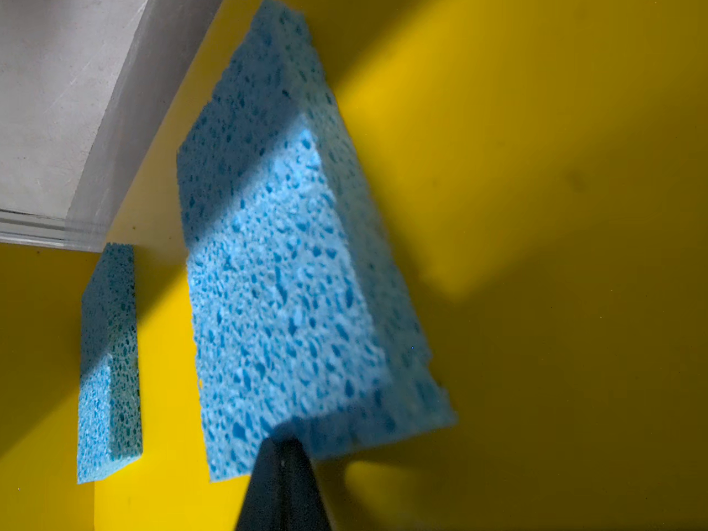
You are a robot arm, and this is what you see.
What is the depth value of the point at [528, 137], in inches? ~2.8 in
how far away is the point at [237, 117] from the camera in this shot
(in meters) ~0.110 m
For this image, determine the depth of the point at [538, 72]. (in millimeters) ~70 mm
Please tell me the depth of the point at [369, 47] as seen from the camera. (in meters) ~0.094 m
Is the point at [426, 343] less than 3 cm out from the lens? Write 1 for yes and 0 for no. 0
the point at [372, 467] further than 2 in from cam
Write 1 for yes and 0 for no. 1
